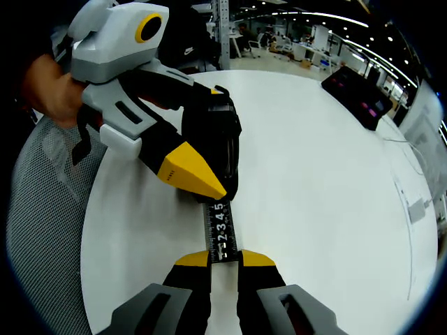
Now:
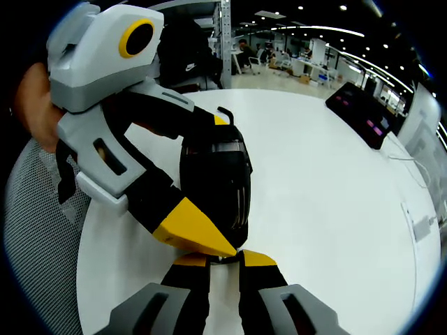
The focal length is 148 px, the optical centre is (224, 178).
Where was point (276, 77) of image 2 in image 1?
[276, 60]
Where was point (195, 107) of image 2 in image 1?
[194, 83]
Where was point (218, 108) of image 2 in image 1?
[216, 86]
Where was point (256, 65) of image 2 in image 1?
[256, 49]
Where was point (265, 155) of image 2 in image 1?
[258, 127]
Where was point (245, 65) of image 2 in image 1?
[245, 49]
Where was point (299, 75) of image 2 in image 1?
[301, 59]
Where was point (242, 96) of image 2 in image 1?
[239, 77]
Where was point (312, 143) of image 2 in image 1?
[305, 119]
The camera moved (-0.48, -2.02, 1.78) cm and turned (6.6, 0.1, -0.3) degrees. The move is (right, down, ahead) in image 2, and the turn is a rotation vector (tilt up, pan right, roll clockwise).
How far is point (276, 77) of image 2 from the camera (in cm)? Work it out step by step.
Match in image 1: (276, 60)
Lens distortion: too large to triangulate
Depth: about 291.2 cm
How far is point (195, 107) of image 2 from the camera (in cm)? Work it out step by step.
Match in image 1: (194, 83)
Lens distortion: too large to triangulate
Depth: about 12.6 cm
